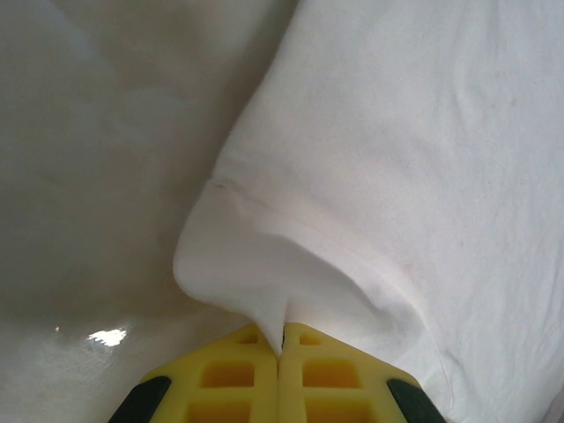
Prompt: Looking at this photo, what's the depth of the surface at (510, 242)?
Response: Approximately 8.8 inches

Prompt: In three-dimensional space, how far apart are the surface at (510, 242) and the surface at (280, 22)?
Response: Approximately 8.4 inches

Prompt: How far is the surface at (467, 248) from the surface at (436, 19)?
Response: Approximately 4.8 inches

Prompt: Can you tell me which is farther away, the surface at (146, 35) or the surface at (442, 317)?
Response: The surface at (442, 317)

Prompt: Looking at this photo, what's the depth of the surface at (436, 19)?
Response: Approximately 4.8 inches

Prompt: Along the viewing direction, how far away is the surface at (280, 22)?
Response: Approximately 3.6 inches

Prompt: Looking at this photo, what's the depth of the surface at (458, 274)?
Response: Approximately 7.7 inches

